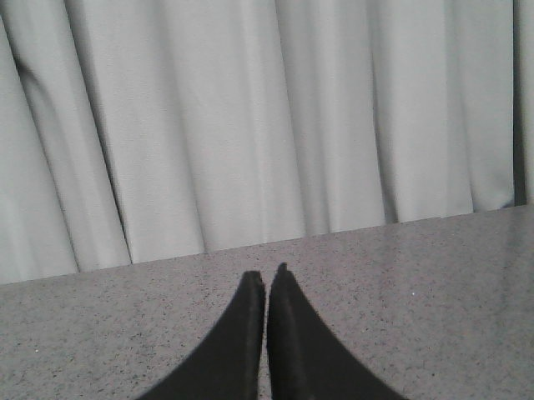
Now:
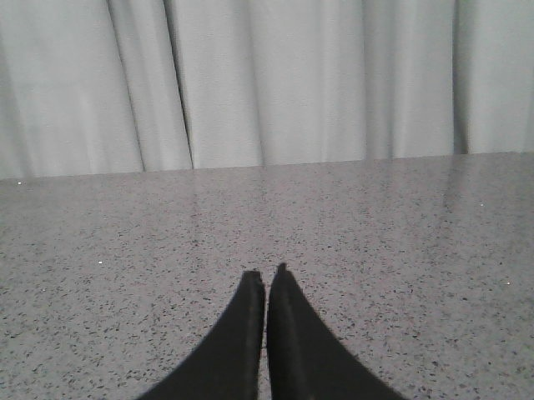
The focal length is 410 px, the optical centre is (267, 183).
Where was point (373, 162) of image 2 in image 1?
[312, 239]
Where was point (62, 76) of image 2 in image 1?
out of view
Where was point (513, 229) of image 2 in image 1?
[442, 324]
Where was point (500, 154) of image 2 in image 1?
[426, 221]
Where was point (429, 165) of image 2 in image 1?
[364, 240]
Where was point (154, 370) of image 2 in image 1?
out of view
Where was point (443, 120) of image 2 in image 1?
[372, 193]
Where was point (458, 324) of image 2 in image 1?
out of view
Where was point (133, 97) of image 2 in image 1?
[62, 198]
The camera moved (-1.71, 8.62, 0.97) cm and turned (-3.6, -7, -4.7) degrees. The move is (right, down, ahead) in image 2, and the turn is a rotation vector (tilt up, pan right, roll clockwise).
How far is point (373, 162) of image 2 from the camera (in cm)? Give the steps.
Match in image 1: (312, 239)
Lens distortion: small
With the camera's turn undone = (312, 239) rotated by (3.6, 7, 4.7) degrees = (359, 219)
Shift in y = 219 − 162 = 57 px
Pixels from centre = 219 − 183 = 36 px
Depth = (focal length × move down − pixels from centre × move ahead) ÷ shift = (410 × 8.62 − 36 × 0.97) ÷ 57 = (3534.2 − 34.92) ÷ 57 = 3499.28 ÷ 57 = 61.4 cm
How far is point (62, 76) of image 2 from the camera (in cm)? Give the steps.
Match in image 1: out of view, so can't triangulate
Estimated depth ≈ 56.7 cm
